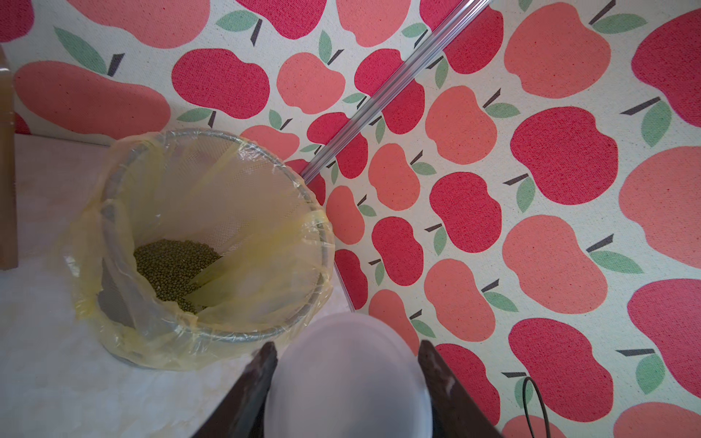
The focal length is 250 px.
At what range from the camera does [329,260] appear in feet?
1.06

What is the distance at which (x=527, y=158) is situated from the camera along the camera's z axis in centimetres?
51.4

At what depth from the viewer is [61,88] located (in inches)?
14.85

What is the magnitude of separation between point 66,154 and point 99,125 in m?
0.07

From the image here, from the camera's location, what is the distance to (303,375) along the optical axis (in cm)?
8.3

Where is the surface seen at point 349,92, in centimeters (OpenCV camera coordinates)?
(1.1, -30.9, 66.0)

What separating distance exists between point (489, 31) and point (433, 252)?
500 millimetres

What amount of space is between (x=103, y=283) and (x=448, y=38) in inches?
30.02

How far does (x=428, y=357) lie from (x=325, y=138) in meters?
0.76

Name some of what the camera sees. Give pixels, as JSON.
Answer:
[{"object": "frosted white round lid", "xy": [347, 383]}, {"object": "grey mesh bin", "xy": [314, 212]}]

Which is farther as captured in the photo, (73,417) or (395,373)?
(73,417)

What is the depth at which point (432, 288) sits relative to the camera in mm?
634

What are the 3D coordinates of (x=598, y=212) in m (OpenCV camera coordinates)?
(0.465, -0.003, 0.451)

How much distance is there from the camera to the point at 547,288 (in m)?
0.50

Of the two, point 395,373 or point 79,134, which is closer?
point 395,373

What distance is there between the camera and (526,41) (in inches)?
20.38

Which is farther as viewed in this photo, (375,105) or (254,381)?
(375,105)

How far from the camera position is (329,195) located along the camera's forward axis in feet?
2.77
